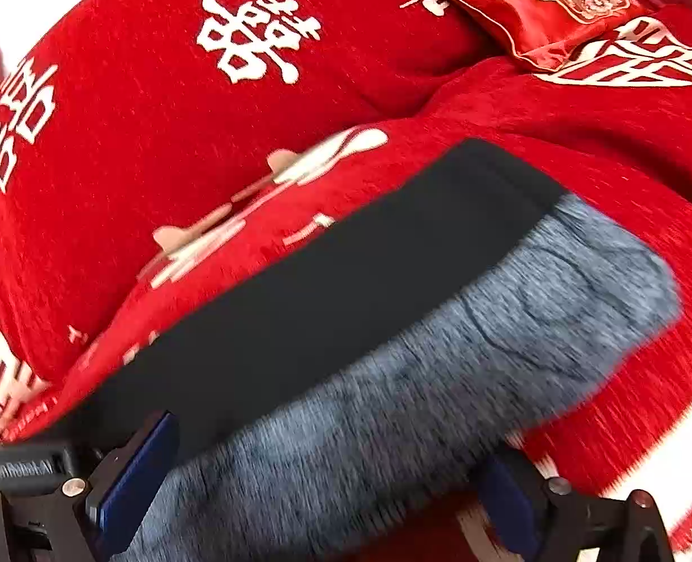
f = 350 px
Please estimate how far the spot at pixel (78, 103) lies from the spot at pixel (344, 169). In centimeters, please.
Roughly 42.4 cm.

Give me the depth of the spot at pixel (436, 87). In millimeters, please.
The depth is 456 mm.

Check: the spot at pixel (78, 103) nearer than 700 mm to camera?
yes

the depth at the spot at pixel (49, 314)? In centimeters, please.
That's 43.5 cm.

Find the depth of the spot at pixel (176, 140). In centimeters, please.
Depth: 40.7 cm.

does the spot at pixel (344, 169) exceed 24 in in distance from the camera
no

